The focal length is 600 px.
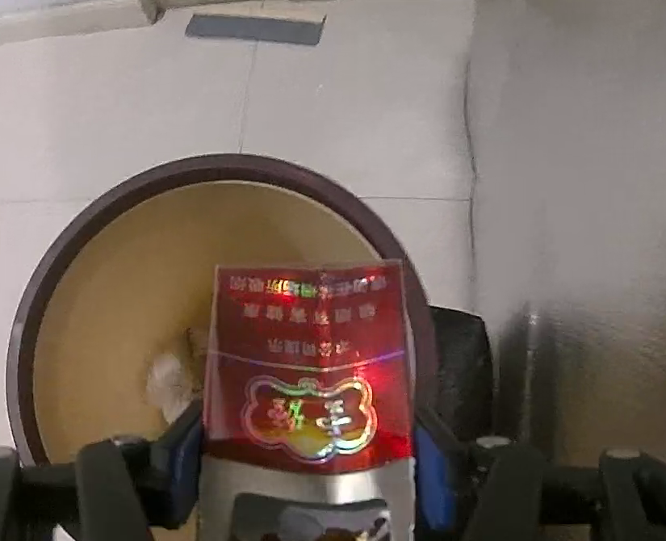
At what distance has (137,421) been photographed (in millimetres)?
440

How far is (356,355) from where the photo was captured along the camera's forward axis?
0.140 meters

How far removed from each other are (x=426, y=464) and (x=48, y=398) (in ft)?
0.974

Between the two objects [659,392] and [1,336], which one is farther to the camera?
[1,336]

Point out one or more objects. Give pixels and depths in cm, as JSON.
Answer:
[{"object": "red cigarette pack", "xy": [314, 362], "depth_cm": 13.8}]

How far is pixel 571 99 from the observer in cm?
32.4

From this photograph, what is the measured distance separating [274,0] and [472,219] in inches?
21.53

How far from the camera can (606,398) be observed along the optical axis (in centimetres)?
24.6

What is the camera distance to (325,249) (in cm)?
39.2

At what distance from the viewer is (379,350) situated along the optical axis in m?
0.142

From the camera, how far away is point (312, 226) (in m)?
0.375

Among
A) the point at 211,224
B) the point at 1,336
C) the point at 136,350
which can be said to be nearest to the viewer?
the point at 211,224

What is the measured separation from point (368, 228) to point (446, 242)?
0.538 metres

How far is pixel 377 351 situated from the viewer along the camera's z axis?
5.56 inches

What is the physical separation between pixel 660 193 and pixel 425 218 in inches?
26.16

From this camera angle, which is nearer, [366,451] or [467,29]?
[366,451]

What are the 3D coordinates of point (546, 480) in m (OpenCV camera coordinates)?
(0.034, 0.033, 0.088)

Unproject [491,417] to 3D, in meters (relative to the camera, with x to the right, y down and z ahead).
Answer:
(0.151, 0.140, 0.549)
